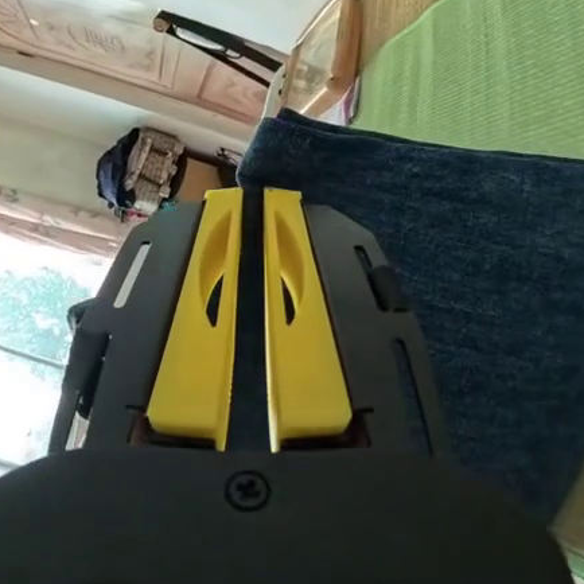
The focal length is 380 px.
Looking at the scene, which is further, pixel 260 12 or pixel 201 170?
pixel 201 170

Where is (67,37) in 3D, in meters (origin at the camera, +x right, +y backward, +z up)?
(-1.189, -1.458, 1.297)

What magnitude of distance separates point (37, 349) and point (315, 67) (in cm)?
366.4

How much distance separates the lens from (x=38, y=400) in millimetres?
3352

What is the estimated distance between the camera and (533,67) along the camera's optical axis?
0.401 metres

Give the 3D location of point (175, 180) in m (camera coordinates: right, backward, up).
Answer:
(-0.845, -2.570, 0.786)

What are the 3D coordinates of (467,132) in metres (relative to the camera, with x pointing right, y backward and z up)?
(0.280, -0.522, 0.232)

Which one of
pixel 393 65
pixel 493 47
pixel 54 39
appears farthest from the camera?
pixel 54 39

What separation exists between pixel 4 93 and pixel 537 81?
10.739ft

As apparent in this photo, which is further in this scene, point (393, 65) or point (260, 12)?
point (260, 12)

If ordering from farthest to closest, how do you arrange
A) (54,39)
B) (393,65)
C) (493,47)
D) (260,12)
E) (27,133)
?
(27,133) → (54,39) → (260,12) → (393,65) → (493,47)

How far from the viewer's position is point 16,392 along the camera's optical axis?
3261 mm

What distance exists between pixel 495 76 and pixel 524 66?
5.5cm

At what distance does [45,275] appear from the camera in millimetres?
3101

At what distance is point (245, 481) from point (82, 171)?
3553mm

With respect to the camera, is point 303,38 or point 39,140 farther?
point 39,140

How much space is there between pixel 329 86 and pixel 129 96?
1761 mm

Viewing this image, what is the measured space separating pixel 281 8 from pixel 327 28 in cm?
22.0

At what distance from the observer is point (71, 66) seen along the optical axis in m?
1.808

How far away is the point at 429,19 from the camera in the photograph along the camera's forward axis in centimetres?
60.8

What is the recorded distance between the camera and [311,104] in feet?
3.111

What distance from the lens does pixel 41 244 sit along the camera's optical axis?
2876 millimetres

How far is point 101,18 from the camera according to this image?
1268 mm
